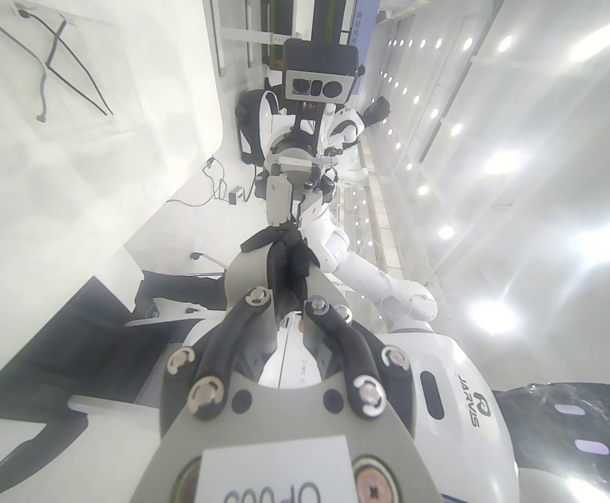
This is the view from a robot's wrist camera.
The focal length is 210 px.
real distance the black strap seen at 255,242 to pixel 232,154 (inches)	90
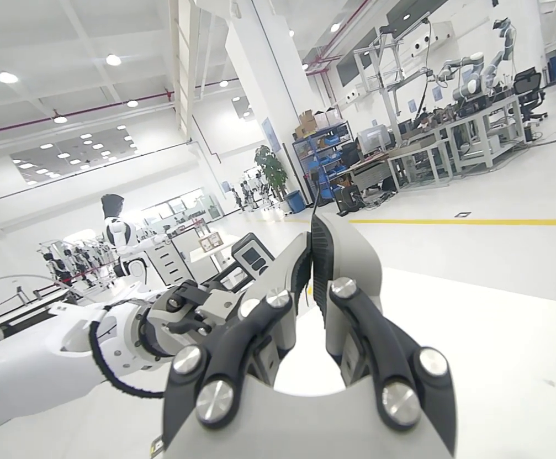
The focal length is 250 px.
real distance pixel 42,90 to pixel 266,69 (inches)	179
